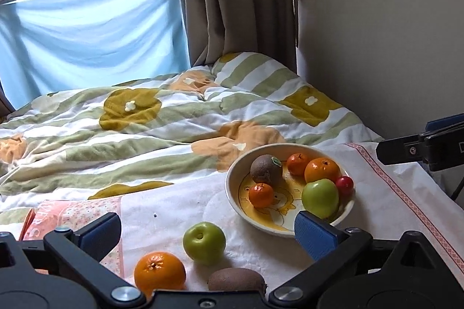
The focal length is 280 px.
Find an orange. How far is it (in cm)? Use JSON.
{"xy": [159, 270], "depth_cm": 28.3}
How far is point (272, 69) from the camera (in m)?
1.15
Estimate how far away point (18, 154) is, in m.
0.88
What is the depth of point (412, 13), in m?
0.65
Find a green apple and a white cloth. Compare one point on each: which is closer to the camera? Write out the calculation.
Green apple: pixel (204, 240), depth ≈ 31.6 cm
White cloth: pixel (397, 199), depth ≈ 37.6 cm
Comparison: 31.6 < 37.6
Answer: green apple
